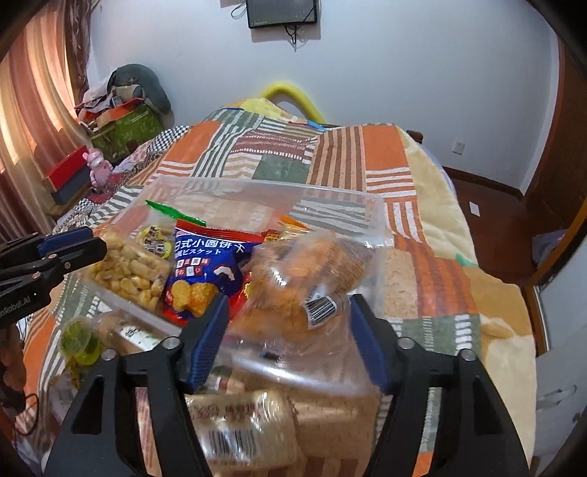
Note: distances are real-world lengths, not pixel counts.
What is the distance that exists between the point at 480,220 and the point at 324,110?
4.069ft

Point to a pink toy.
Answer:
[97, 169]

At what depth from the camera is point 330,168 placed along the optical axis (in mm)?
482

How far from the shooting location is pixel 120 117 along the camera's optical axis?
103.3cm

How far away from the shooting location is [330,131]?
0.557 m

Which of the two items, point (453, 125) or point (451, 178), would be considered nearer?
point (453, 125)

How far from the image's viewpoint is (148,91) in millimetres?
1129

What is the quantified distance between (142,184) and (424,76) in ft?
5.075

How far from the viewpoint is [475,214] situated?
1081 mm

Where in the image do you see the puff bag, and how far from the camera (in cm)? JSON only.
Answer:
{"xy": [128, 268], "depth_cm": 15.4}

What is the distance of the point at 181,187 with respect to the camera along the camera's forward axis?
0.778ft

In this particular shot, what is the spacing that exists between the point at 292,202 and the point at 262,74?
1.388 m

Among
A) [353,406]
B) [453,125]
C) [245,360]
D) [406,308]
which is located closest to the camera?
[245,360]

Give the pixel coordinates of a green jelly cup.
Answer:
(79, 341)

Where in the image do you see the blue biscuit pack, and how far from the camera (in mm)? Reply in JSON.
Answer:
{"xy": [206, 264], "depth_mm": 170}

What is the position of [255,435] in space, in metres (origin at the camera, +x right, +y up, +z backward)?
(-0.019, -0.113, -0.097)

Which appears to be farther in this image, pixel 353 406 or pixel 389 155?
pixel 389 155

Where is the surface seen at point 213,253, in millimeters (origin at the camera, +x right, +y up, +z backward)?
(-59, -8, -178)

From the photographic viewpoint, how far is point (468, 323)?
147 mm

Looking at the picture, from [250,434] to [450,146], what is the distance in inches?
71.07

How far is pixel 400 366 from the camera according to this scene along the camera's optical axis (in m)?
0.064
